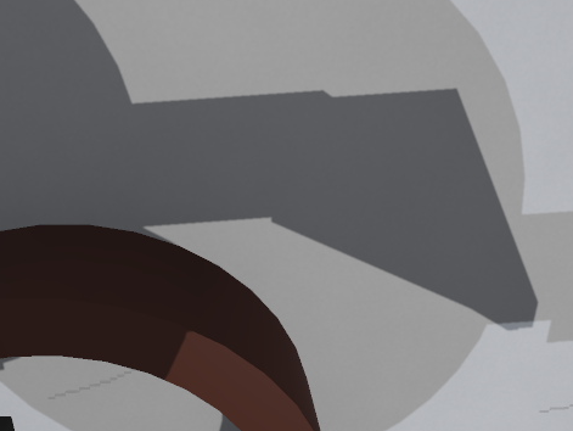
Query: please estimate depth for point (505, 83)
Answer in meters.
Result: roughly 0.100 meters
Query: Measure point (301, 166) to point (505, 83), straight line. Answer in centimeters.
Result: roughly 3.6 centimeters
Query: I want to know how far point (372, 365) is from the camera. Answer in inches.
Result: roughly 4.8 inches
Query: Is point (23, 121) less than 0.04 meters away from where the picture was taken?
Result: nope
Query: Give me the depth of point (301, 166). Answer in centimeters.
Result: roughly 10.1 centimeters
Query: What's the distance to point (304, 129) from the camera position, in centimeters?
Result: roughly 9.8 centimeters
